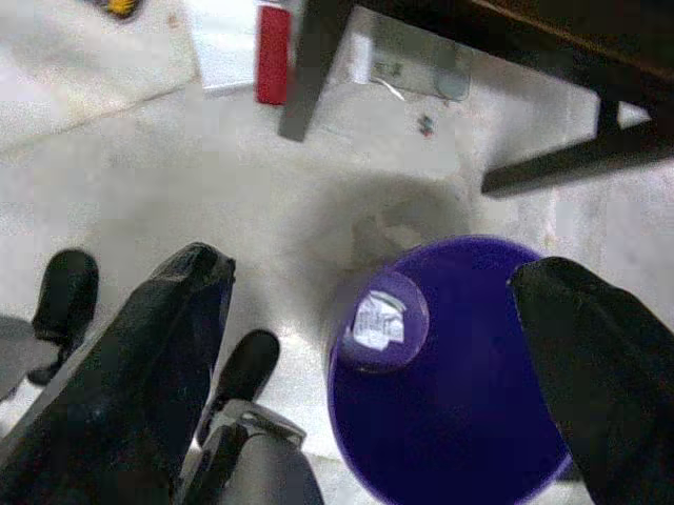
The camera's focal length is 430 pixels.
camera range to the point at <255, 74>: 24.2 inches
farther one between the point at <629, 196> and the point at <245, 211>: the point at <629, 196>
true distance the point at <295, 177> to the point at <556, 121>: 18.1 inches
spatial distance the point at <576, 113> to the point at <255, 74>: 21.5 inches
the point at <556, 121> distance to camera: 28.1 inches
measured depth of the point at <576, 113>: 28.4 inches
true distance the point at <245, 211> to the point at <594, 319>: 23.2 inches
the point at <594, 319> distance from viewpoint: 2.8 inches
